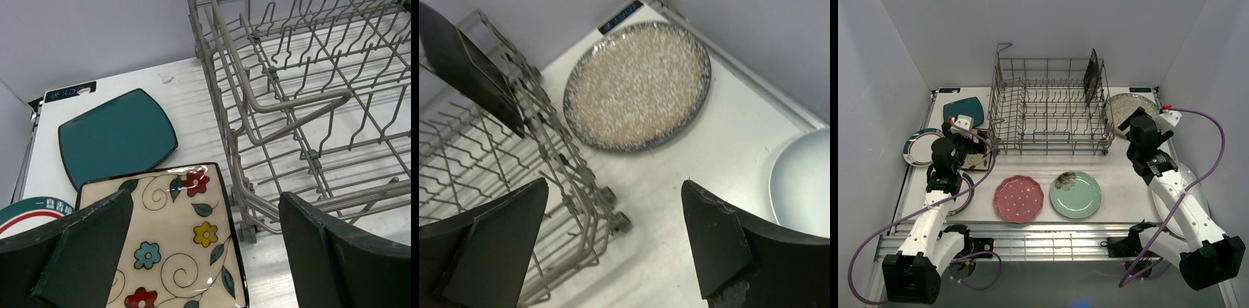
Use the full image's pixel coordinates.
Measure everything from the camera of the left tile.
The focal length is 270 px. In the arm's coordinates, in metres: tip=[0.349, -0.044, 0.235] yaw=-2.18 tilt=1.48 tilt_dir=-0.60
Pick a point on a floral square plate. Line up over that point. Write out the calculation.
Floral square plate: at (171, 253)
Spot straight below the gripper: (226, 278)
Offset right in the image ≈ -0.070 m
Offset up in the image ≈ 0.030 m
Image right, in the arm's axes = (cos(yaw), sin(yaw)) = (cos(-2.18), sin(-2.18)) = (-0.572, -0.820)
Image up, in the arm's axes = (-sin(yaw), cos(yaw)) = (0.820, -0.572)
Move = offset right × image right + offset up × image up = -0.070 × (-0.572, -0.820) + 0.030 × (0.820, -0.572) = (0.065, 0.040) m
Goal = tip + move = (0.349, -0.044) + (0.065, 0.040) = (0.414, -0.004) m
Length of the move = √(0.065² + 0.040²) = 0.076 m
Lined up before moving (within 0.02 m)? 0.076 ≥ 0.02, so no
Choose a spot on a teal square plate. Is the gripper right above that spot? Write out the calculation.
Teal square plate: at (116, 137)
Spot straight below the gripper: (226, 278)
Offset right in the image ≈ -0.182 m
Offset up in the image ≈ 0.226 m
Image right, in the arm's axes = (cos(yaw), sin(yaw)) = (cos(-2.18), sin(-2.18)) = (-0.572, -0.820)
Image up, in the arm's axes = (-sin(yaw), cos(yaw)) = (0.820, -0.572)
Move = offset right × image right + offset up × image up = -0.182 × (-0.572, -0.820) + 0.226 × (0.820, -0.572) = (0.289, 0.020) m
Goal = tip + move = (0.349, -0.044) + (0.289, 0.020) = (0.638, -0.024) m
Length of the move = √(0.289² + 0.020²) = 0.290 m
Lined up (within 0.02 m)? 0.290 ≥ 0.02, so no
